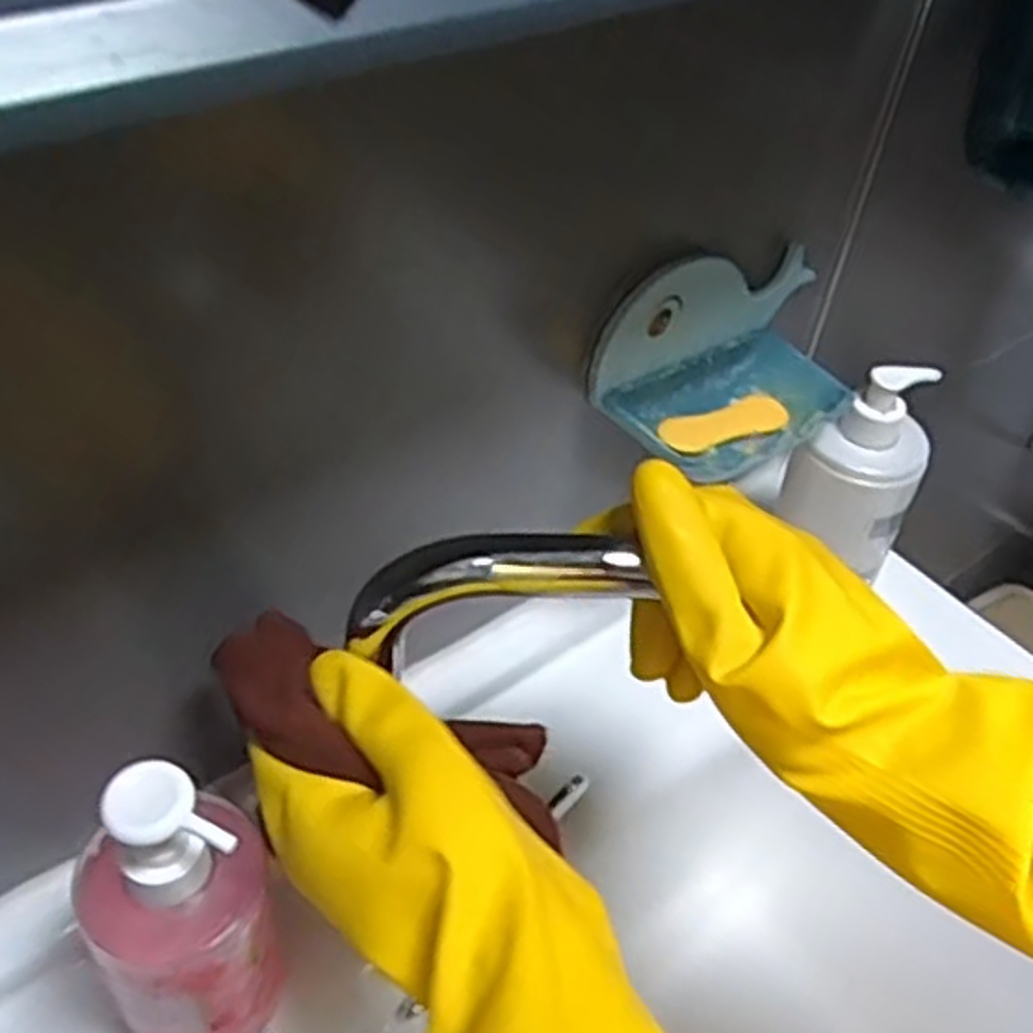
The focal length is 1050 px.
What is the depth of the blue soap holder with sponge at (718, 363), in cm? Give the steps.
Edges: (595, 346), (812, 279)
Physical span ≈ 11.8 cm
Span in pixels = √((812 - 595)² + (346 - 279)²) = 227 px
Depth = focal length × physical span / span in pixels = 1050 × 11.8 / 227 = 54.6 cm
